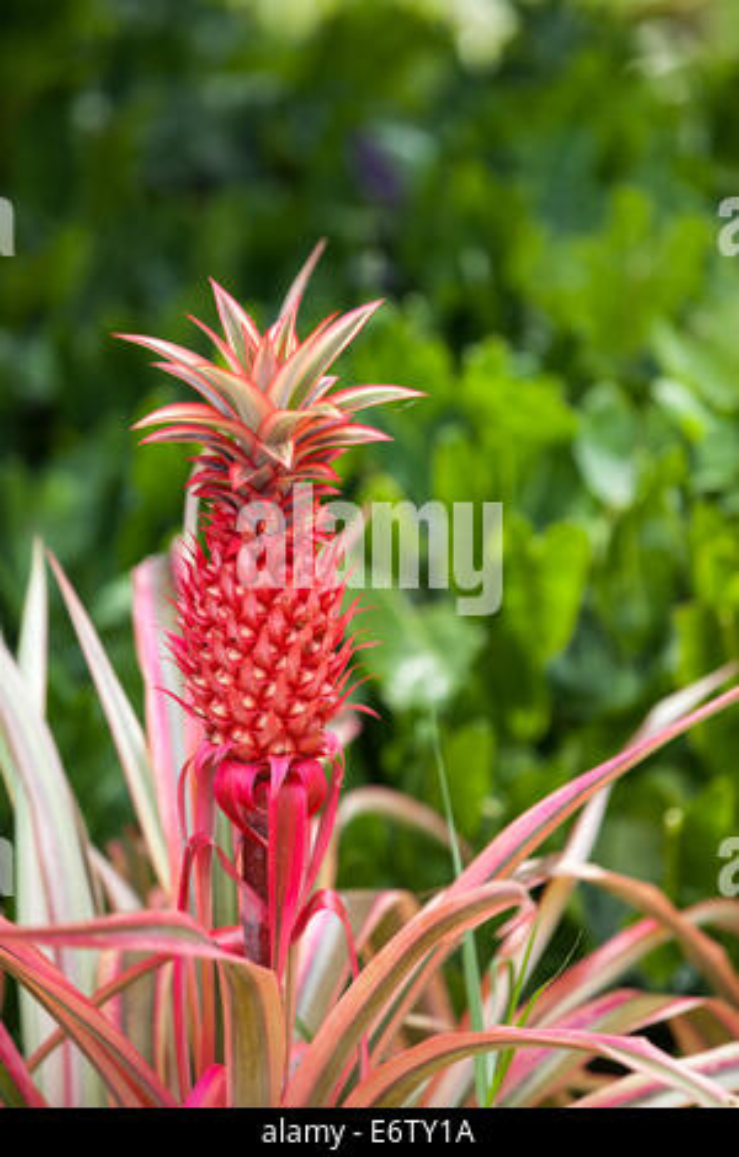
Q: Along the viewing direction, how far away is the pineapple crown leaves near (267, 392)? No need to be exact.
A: approximately 90 cm
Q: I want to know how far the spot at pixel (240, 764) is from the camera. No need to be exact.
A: approximately 94 cm
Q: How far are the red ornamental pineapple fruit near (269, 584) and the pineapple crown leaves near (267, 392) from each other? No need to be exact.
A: approximately 8 cm
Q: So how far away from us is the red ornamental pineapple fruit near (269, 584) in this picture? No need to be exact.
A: approximately 91 cm
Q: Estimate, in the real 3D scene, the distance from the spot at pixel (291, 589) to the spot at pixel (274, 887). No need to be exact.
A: approximately 15 cm
